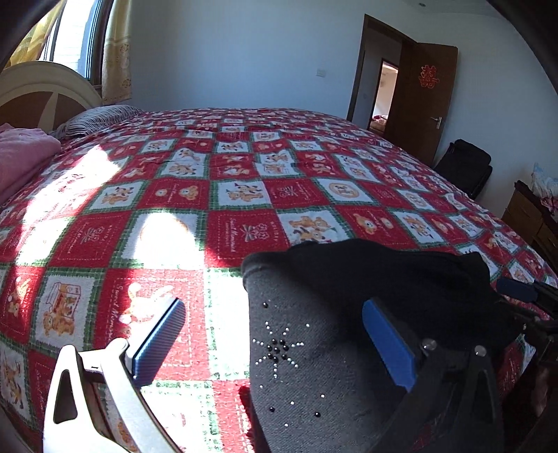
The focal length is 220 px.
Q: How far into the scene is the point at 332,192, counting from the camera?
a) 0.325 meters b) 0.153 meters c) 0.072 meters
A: a
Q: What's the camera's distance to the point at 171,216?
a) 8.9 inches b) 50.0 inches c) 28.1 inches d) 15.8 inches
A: a
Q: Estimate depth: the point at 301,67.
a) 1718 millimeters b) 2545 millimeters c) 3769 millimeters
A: a
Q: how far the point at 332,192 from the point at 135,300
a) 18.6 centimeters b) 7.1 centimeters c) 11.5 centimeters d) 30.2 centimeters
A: d
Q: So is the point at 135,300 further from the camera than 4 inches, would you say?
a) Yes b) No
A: a
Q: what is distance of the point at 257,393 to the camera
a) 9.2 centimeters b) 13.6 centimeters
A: a
